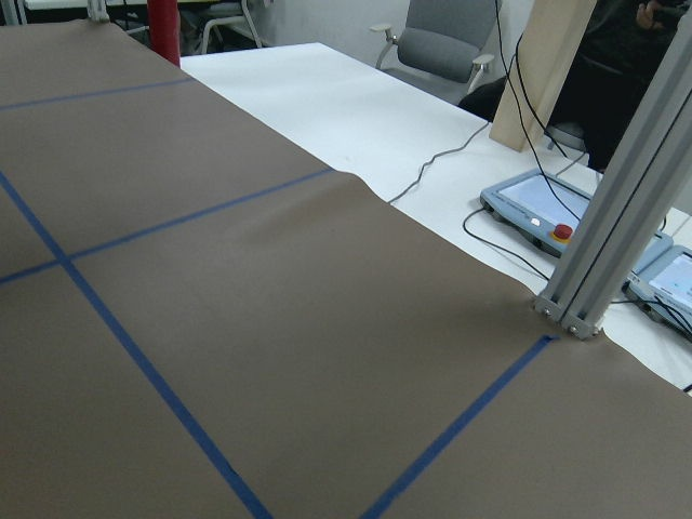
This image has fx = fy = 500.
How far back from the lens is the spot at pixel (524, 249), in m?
~0.865 metres.
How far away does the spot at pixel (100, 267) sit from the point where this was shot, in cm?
~52.9 centimetres.
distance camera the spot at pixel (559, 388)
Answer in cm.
~49.0 centimetres.
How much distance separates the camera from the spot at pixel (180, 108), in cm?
~86.2 centimetres.
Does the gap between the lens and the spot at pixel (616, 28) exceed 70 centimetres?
Yes.
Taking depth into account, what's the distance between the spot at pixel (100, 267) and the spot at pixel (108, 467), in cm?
~23.4 centimetres.
